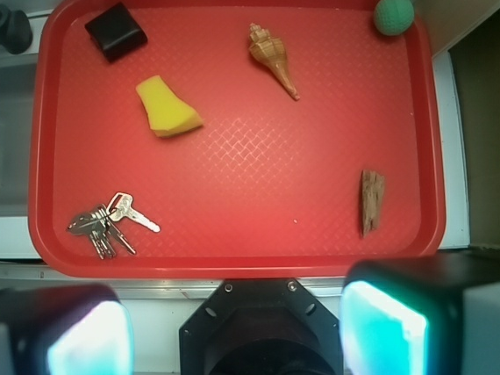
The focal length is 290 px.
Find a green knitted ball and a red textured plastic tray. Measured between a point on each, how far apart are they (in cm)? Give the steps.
Green knitted ball: at (393, 15), depth ≈ 28.7 cm
Red textured plastic tray: at (235, 162), depth ≈ 30.2 cm
Gap in the image plane ≈ 22.7 cm
Depth gap = 30.2 - 28.7 = 1.5 cm
Straight-line distance = sqrt(gap in the image plane^2 + depth gap^2) = sqrt(22.7^2 + 1.5^2) = 22.7 cm
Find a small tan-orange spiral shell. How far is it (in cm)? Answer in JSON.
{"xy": [273, 58], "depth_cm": 29.8}
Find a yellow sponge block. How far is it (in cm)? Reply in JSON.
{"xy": [167, 109], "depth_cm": 28.5}
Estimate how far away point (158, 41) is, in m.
0.308
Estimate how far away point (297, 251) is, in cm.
29.6
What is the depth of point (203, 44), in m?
0.308
